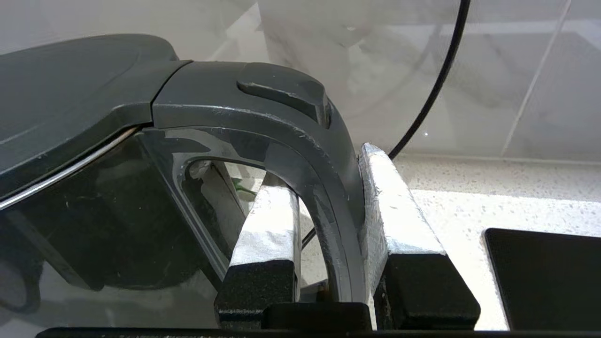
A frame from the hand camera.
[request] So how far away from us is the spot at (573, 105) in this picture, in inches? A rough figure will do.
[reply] I'd say 11 inches.
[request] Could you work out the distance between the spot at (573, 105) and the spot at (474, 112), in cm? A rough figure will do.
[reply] Estimated: 8 centimeters.
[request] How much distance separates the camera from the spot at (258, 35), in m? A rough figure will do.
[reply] I'd say 0.28 meters.
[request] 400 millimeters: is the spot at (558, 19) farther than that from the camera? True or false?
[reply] false
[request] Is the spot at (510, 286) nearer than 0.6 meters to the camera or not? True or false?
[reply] true
